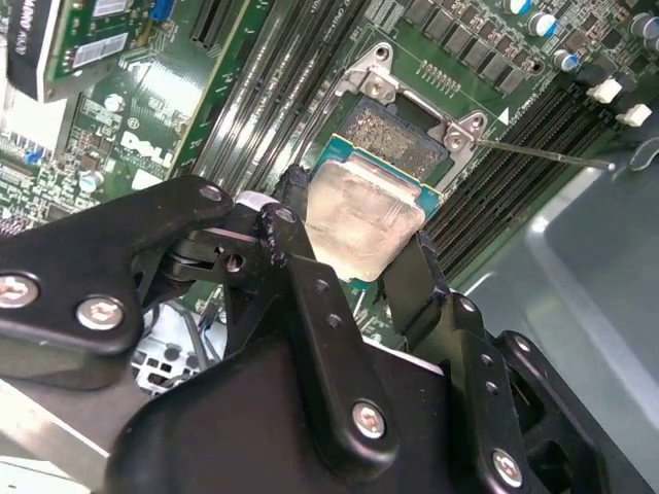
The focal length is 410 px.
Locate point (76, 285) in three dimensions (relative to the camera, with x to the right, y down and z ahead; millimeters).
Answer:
(-38, 6, 62)

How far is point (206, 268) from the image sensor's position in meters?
0.10

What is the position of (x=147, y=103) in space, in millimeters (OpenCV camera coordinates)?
(-83, -66, 188)

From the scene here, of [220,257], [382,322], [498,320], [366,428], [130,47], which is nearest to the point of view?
[366,428]

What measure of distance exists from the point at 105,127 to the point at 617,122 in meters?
0.24

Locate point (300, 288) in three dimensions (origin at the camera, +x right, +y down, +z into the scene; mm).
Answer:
(-5, 9, 82)

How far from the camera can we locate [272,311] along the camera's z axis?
9.0 cm

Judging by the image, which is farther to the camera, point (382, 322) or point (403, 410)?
point (382, 322)

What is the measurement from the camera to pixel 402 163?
0.20 metres

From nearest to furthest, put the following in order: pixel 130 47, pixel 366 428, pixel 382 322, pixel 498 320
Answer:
1. pixel 366 428
2. pixel 130 47
3. pixel 498 320
4. pixel 382 322

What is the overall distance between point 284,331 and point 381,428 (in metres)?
0.03

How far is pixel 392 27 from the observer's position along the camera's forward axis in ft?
0.56

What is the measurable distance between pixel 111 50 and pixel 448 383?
15.0 centimetres

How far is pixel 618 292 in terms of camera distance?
0.17 meters

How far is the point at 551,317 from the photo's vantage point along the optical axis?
187 millimetres

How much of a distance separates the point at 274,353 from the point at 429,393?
35mm

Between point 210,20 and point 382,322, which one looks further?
point 382,322

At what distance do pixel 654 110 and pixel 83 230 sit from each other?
232mm

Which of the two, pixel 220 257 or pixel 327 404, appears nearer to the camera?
pixel 327 404

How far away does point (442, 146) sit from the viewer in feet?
0.64

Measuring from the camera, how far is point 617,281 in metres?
0.17

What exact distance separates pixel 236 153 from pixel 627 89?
7.07 inches

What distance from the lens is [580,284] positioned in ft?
0.60
